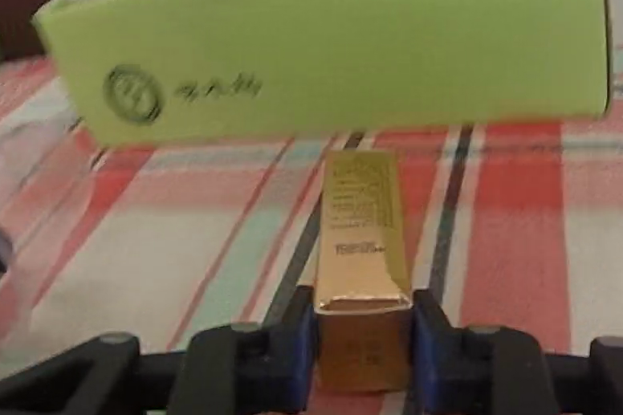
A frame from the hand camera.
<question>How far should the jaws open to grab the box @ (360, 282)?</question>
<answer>roughly 0.8in</answer>
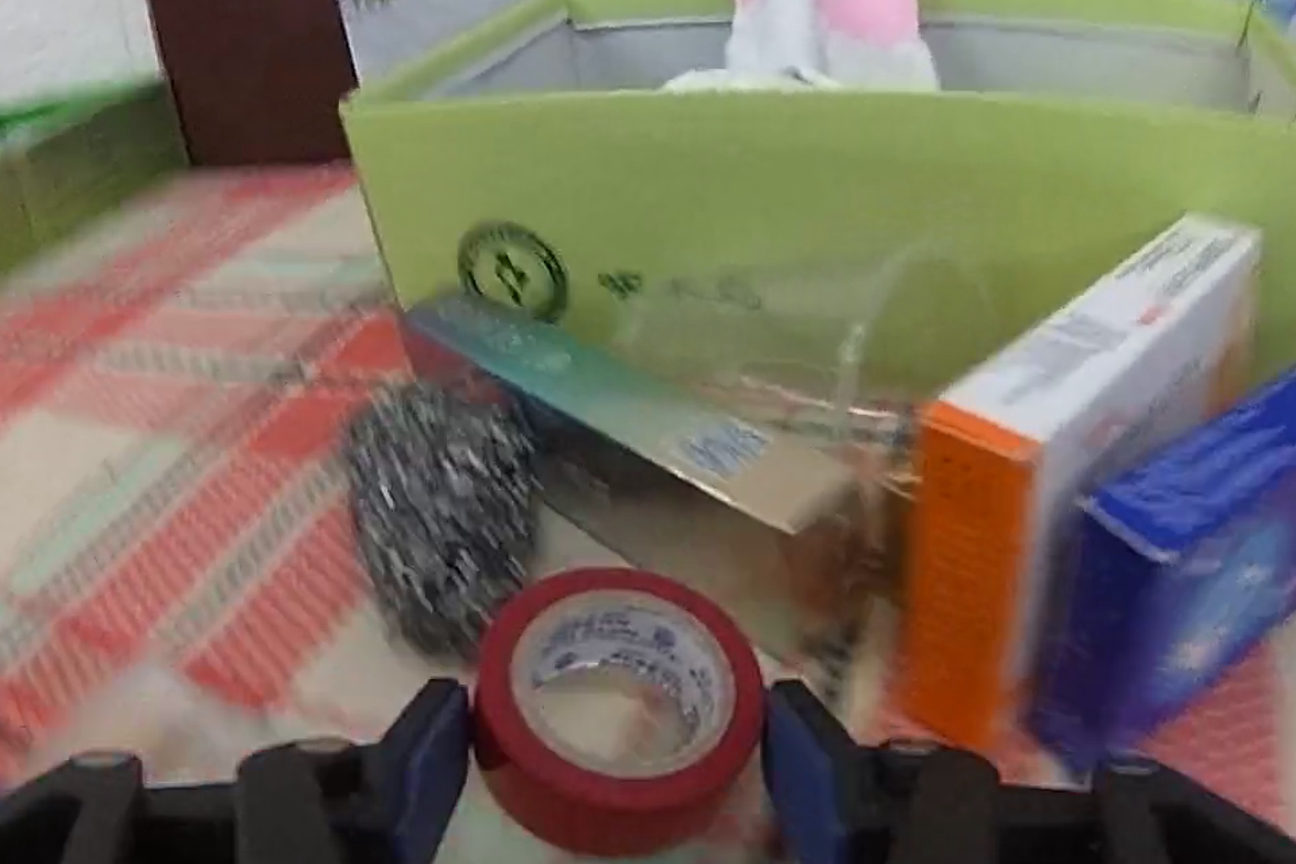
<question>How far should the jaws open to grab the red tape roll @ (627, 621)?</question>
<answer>roughly 1.5in</answer>
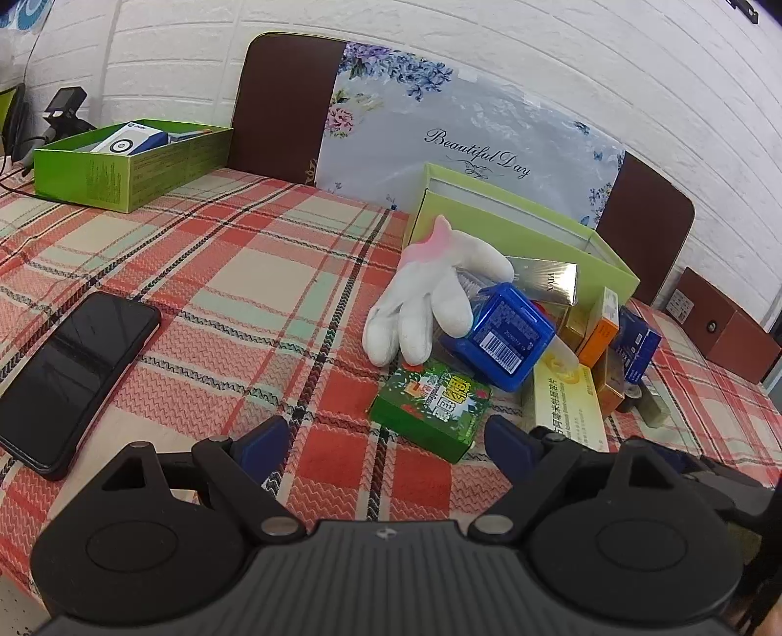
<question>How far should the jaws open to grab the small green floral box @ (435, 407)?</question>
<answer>roughly 2.4in</answer>
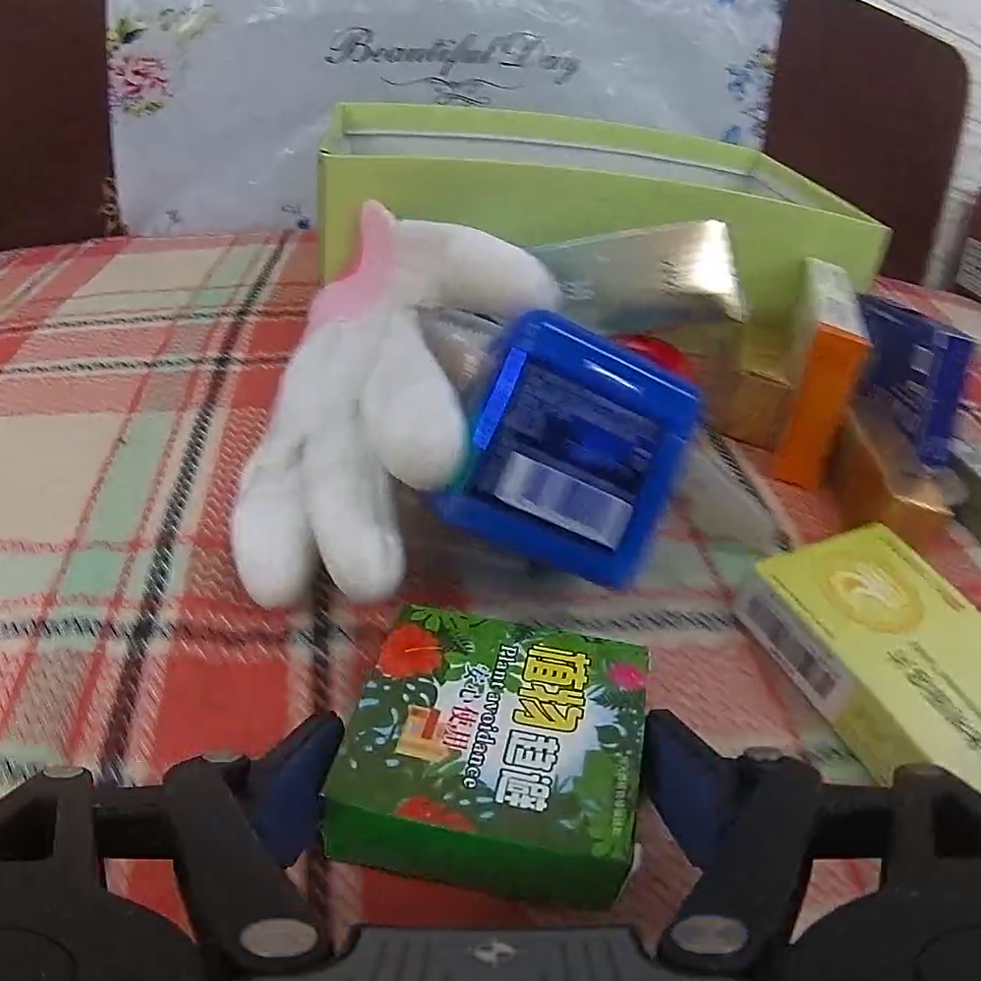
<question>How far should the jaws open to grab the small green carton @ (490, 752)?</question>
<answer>roughly 2.2in</answer>
